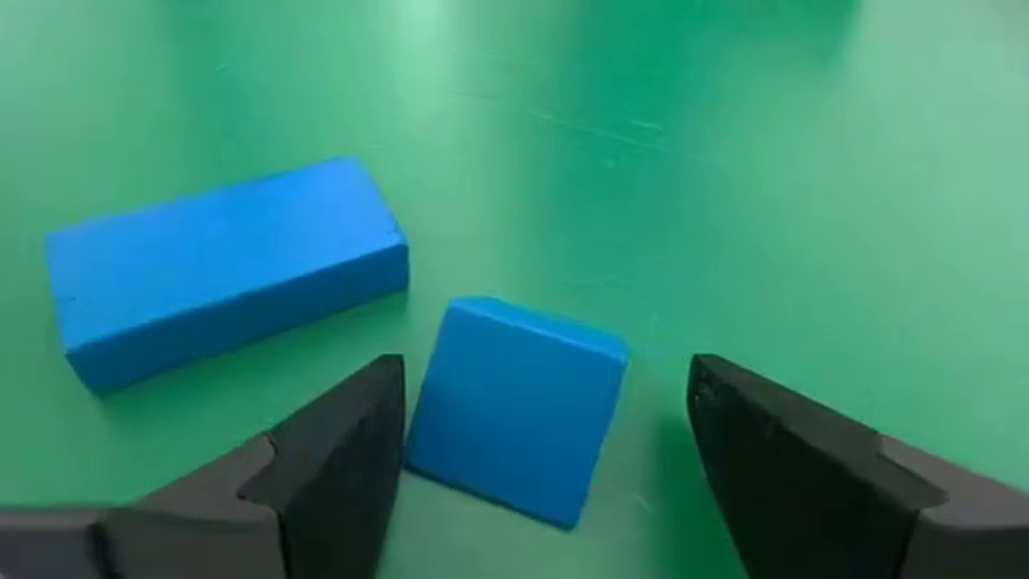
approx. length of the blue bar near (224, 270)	5.7 centimeters
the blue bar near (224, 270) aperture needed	2.9 centimeters
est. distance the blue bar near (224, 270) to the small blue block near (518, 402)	5.4 centimeters
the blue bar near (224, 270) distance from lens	10.5 centimeters
